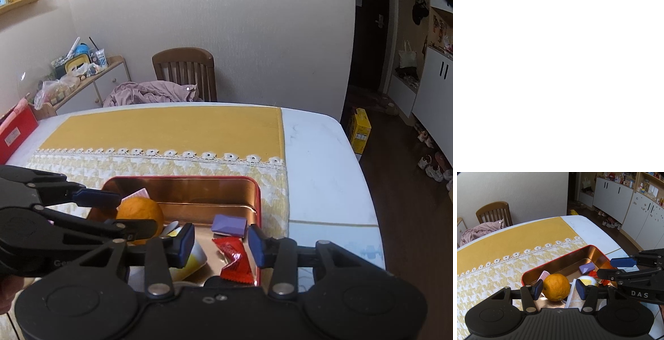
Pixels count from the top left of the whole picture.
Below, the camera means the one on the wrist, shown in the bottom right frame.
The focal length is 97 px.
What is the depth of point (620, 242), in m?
1.493
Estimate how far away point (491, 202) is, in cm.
68.6
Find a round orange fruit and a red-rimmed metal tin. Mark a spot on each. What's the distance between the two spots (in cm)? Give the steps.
Round orange fruit: pixel (556, 287), depth ≈ 15.7 cm
Red-rimmed metal tin: pixel (555, 260), depth ≈ 19.6 cm
Gap in the image plane ≈ 4.5 cm
Depth gap = 19.6 − 15.7 = 3.9 cm
Total distance = √(gap in the image plane² + depth gap²) = √(4.5² + 3.9²) = 6.0 cm
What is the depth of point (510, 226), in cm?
38.5
